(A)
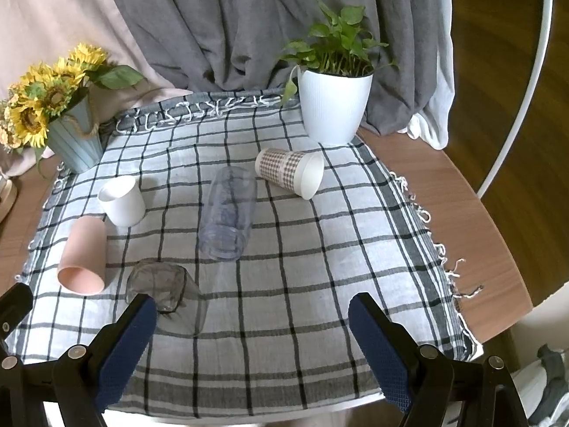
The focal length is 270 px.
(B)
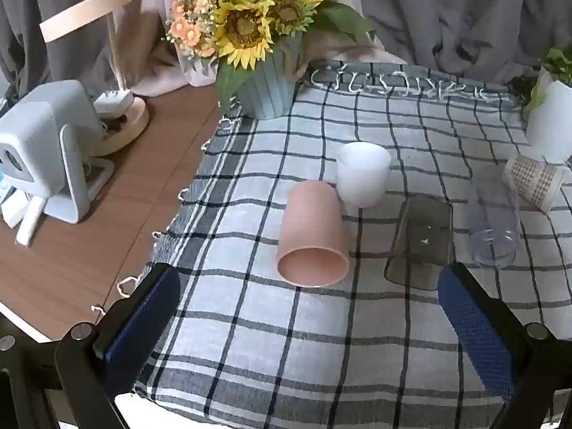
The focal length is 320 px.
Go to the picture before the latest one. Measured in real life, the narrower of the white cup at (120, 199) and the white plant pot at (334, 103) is the white cup.
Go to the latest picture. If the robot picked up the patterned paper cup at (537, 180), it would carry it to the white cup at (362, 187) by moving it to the left in the frame.
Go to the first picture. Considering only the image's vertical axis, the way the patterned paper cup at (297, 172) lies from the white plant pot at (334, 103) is down.
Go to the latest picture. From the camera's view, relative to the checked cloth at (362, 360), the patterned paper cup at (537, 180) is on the right.
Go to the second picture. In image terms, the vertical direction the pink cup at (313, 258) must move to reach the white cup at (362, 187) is up.
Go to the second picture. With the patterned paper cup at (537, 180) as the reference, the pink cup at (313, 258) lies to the left in the picture.
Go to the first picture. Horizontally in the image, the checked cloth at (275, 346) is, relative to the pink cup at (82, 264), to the right.
